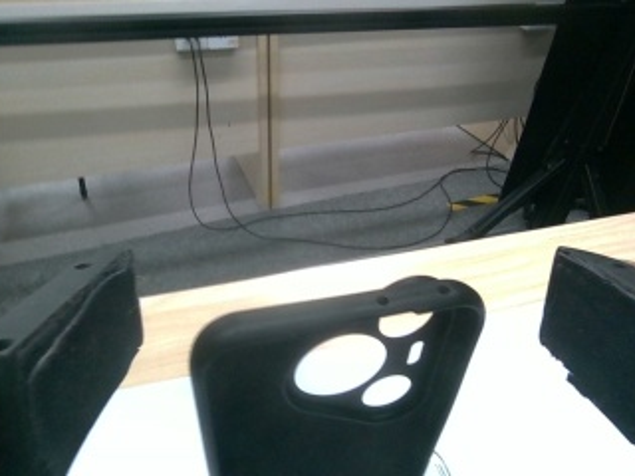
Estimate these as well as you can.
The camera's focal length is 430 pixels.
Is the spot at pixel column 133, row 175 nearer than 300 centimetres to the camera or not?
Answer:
yes
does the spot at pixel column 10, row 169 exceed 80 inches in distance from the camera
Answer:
no
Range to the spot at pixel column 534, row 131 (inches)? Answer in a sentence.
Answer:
The range from the camera to the spot at pixel column 534, row 131 is 53.2 inches.
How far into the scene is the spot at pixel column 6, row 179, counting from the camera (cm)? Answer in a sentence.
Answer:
From the viewpoint of this photo, the spot at pixel column 6, row 179 is 118.5 centimetres away.
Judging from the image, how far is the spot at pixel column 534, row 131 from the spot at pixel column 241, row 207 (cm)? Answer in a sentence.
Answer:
Measured point to point, the spot at pixel column 534, row 131 and the spot at pixel column 241, row 207 are 103.3 centimetres apart.
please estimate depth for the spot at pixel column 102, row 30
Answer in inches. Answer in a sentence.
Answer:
Looking through the camera, the spot at pixel column 102, row 30 is about 29.9 inches away.
